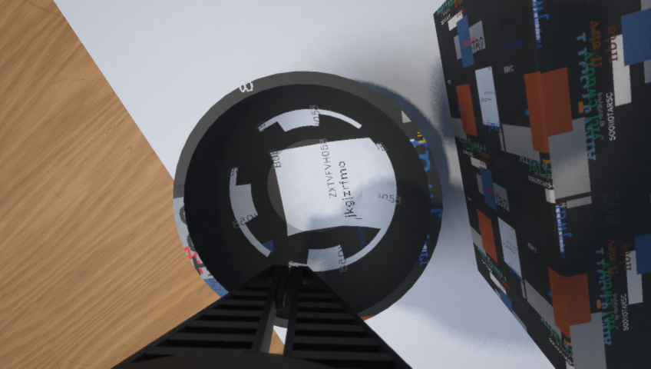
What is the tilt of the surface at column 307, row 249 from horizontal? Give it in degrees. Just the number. 44
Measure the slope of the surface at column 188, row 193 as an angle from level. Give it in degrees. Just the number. 86
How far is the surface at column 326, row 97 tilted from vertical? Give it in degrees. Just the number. 23
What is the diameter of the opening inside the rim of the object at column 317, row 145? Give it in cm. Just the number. 10.5
